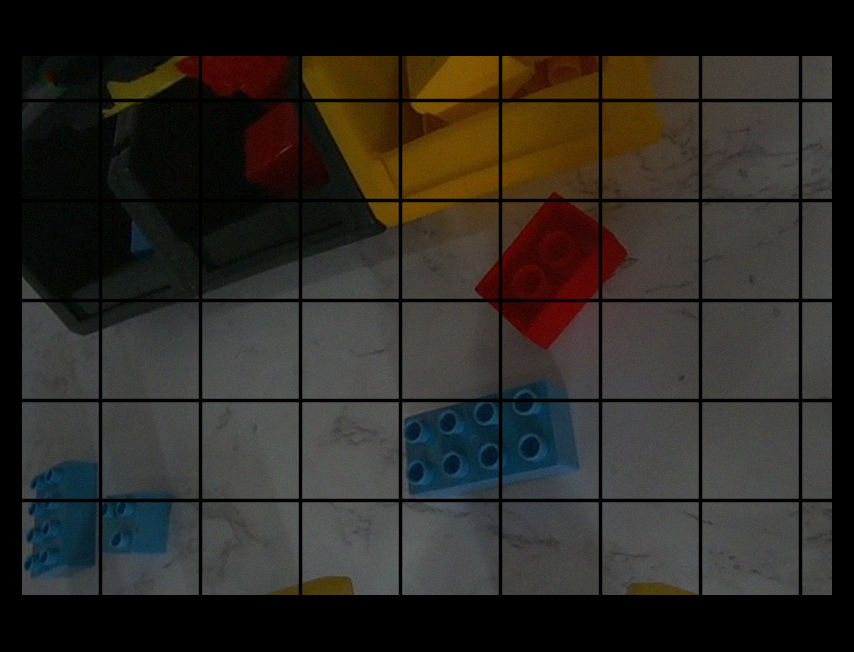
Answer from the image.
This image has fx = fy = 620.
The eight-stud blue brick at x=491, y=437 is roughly 0.03 meters across.
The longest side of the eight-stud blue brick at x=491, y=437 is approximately 0.07 meters.
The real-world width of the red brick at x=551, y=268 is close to 0.05 meters.
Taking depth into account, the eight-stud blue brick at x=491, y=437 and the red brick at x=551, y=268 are 0.07 meters apart.
